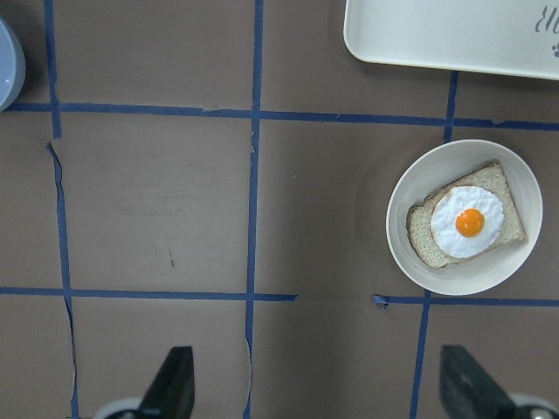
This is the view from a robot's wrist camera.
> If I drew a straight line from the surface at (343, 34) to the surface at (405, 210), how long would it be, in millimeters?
228 millimeters
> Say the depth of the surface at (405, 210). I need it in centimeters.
51.5 centimeters
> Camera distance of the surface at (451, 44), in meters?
0.483 meters
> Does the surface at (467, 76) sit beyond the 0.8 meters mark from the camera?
Nope
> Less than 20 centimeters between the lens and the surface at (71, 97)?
Nope
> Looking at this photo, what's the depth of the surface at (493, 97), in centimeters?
49.9 centimeters
